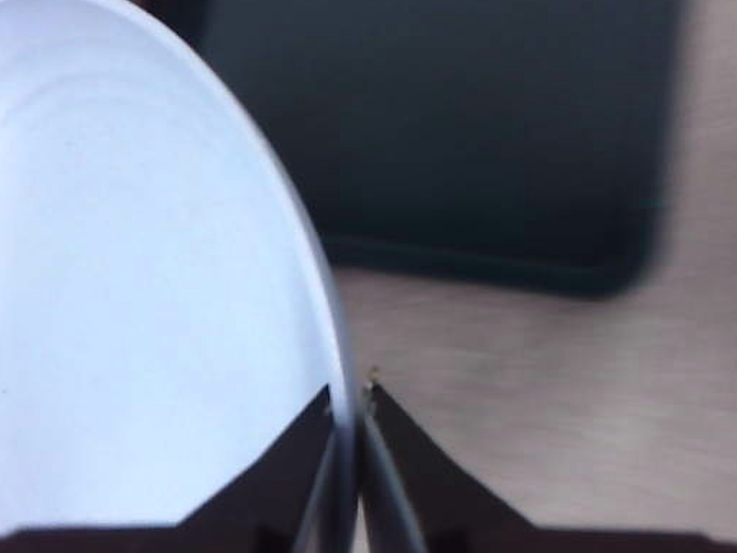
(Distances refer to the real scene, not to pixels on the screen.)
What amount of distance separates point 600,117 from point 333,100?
0.387 feet

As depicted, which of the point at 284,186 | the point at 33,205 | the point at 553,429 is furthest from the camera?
the point at 553,429

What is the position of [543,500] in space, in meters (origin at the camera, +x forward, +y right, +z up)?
(0.245, 0.065, -0.084)

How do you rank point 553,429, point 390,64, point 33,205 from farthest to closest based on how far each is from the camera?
point 390,64
point 553,429
point 33,205

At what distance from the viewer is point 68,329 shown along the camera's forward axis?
180mm

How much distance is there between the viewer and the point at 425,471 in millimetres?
94

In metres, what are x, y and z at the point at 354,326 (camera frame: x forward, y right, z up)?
(0.282, -0.006, -0.022)

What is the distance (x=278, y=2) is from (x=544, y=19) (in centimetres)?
13.2

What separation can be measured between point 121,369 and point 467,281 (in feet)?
0.48

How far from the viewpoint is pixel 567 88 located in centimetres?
27.0

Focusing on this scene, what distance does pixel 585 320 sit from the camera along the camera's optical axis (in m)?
0.25

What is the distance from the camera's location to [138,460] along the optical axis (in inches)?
6.72

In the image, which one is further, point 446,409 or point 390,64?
point 390,64

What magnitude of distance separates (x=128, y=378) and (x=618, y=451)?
0.17 metres

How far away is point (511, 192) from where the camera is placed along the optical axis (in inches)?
10.59

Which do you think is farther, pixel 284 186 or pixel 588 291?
pixel 588 291

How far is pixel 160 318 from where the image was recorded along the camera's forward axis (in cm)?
16.2

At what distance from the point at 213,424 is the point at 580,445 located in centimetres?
15.0

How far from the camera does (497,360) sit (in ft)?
0.86

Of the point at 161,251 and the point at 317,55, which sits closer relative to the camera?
the point at 161,251

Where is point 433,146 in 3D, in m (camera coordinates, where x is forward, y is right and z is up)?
(0.283, 0.028, 0.057)

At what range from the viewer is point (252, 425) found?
0.488ft

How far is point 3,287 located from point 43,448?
0.162 ft
